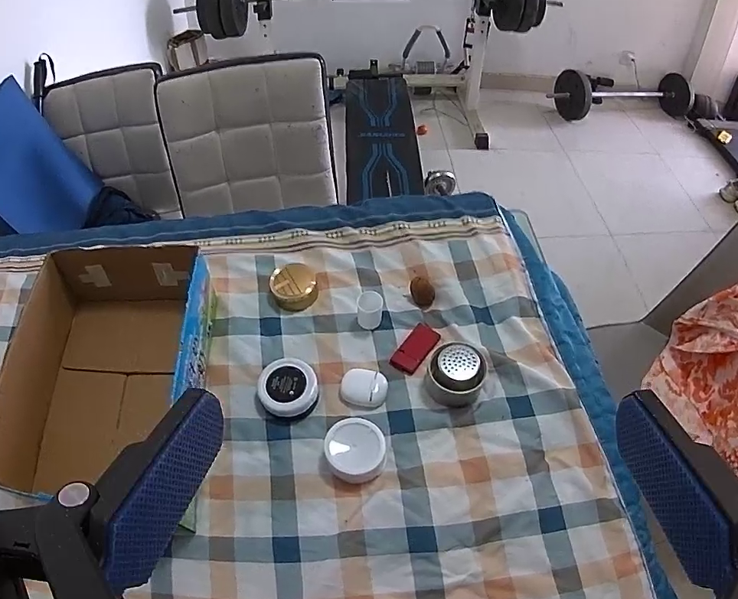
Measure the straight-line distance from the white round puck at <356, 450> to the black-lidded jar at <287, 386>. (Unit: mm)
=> Approx. 119 mm.
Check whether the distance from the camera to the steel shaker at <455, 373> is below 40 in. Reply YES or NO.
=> YES.
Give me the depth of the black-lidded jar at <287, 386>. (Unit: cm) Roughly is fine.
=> Approx. 57 cm.
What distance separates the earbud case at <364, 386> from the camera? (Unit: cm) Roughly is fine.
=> Approx. 58 cm.
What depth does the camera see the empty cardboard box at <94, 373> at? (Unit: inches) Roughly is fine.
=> Approx. 23 in.
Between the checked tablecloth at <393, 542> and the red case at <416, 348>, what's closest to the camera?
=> The checked tablecloth.
